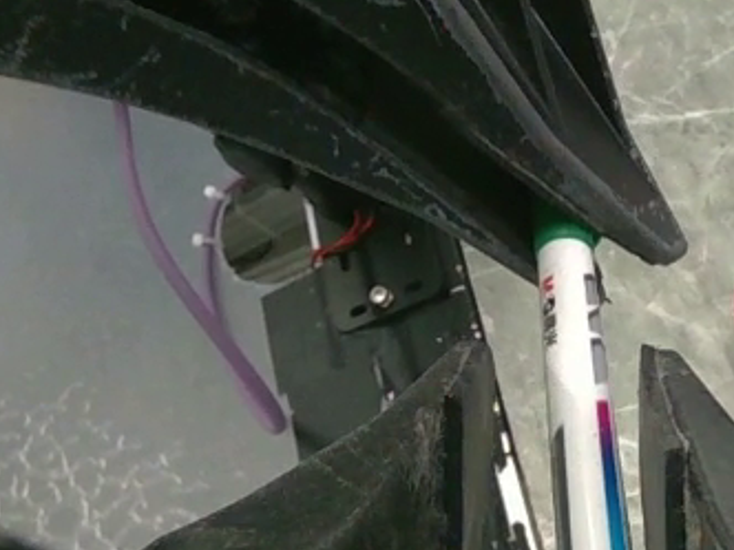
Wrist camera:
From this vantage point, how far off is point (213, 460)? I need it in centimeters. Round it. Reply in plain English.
Roughly 59 centimeters from the viewpoint.
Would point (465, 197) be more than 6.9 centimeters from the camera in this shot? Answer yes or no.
Yes.
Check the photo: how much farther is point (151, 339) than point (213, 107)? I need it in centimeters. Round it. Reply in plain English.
That's about 49 centimeters.
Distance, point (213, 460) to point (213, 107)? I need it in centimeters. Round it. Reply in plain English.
Around 45 centimeters.
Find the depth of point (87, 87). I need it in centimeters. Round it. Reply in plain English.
Close to 15 centimeters.
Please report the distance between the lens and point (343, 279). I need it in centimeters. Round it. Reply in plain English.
Somewhere near 58 centimeters.
